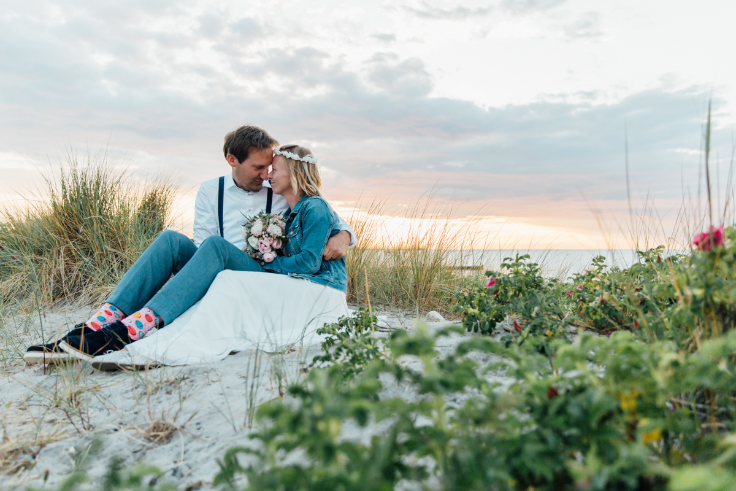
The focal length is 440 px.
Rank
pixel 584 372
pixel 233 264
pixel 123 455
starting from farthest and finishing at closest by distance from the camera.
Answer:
pixel 233 264 → pixel 123 455 → pixel 584 372

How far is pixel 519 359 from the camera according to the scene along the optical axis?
1180 millimetres

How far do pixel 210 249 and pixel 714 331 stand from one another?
2.84 meters

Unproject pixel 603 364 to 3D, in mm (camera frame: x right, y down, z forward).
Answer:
(942, 476, 1738)

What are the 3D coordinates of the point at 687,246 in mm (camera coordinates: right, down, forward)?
(1770, 5, 2408)

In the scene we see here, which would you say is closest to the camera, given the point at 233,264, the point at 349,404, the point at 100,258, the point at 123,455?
the point at 349,404

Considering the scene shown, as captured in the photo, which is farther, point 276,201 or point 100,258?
point 100,258

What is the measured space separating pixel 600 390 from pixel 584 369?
0.39 feet

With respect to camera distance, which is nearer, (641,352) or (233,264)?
(641,352)

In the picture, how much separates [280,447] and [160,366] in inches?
75.8

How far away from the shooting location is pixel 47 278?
5062mm

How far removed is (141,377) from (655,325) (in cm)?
268

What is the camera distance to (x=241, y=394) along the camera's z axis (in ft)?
6.79

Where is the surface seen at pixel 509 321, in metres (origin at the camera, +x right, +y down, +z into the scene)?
(0.95, 0.51, 2.92)

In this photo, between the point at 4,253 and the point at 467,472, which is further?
the point at 4,253

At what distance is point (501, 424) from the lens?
105 centimetres

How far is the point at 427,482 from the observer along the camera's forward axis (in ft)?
3.99

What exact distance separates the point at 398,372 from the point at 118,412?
1715mm

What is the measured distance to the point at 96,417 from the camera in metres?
2.06

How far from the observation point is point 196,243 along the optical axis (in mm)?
4273

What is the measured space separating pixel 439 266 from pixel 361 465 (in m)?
4.37

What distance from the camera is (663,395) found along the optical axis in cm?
105

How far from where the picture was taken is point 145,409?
208 cm
